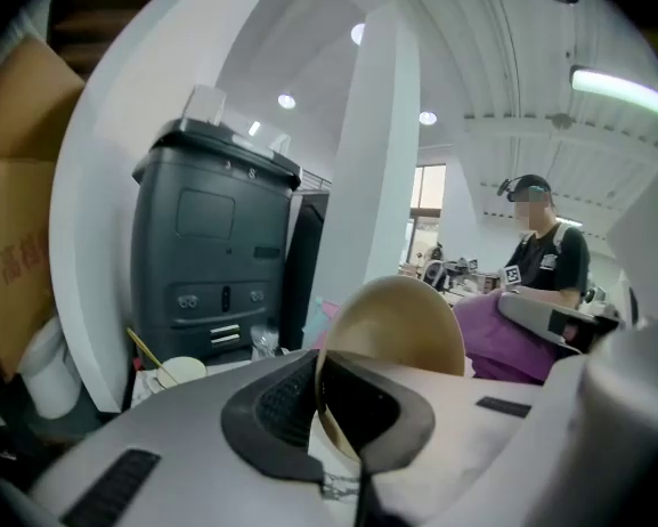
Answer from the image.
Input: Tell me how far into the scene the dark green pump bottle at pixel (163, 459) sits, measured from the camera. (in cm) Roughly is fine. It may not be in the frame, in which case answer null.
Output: null
